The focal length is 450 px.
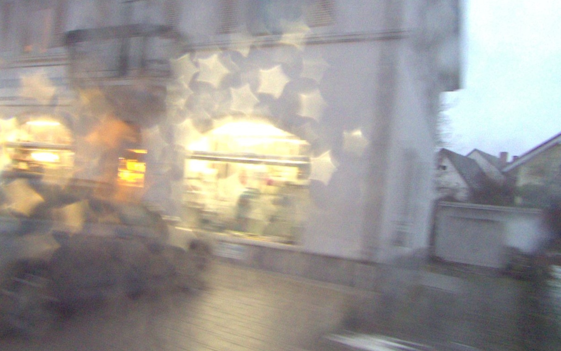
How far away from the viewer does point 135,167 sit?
1147cm

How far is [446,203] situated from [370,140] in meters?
14.9

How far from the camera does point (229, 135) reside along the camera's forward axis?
11.4 meters

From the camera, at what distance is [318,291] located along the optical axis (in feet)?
26.4

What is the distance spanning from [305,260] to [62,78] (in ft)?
26.9

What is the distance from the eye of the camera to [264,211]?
10.7 meters

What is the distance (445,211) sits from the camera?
22771mm

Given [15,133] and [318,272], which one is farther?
[15,133]

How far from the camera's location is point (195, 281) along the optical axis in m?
6.71

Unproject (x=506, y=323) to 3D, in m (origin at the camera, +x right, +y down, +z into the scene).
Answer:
(4.90, 3.10, 10.10)

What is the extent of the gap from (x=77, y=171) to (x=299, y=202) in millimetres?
5839

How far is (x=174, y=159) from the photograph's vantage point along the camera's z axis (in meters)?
10.5

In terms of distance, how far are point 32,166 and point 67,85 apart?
3.24 metres

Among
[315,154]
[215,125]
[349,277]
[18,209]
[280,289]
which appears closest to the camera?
[18,209]

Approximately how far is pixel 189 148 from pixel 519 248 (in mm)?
16910

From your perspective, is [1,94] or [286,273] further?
[1,94]

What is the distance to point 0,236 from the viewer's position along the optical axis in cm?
372

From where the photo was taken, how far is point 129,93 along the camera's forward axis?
11059 mm

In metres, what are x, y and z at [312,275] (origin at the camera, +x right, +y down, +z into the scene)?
(0.62, 1.88, 8.88)

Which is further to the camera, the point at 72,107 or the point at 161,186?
the point at 72,107

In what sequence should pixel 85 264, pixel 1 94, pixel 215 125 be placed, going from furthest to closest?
pixel 1 94, pixel 215 125, pixel 85 264

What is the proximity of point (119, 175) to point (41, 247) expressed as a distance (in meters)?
7.96

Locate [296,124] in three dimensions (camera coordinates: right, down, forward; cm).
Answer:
(32, -98, 941)
